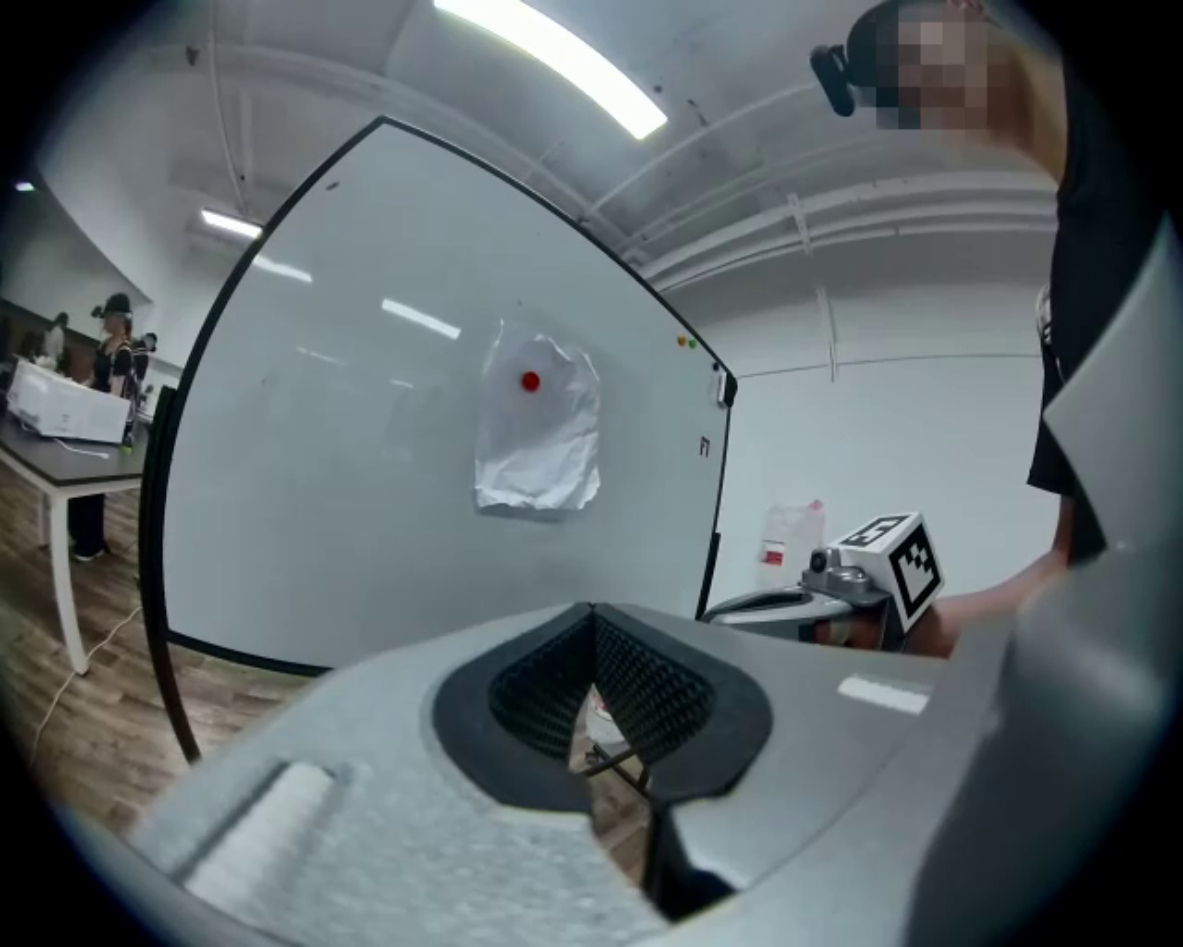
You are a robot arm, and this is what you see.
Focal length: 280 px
<question>What would you say the width of the paper @ 538,435 is in centimetres? Number only.</question>
<answer>20.5</answer>
<question>What distance is the paper @ 538,435 from the camera at in centimetres? Number only.</question>
<answer>45.7</answer>
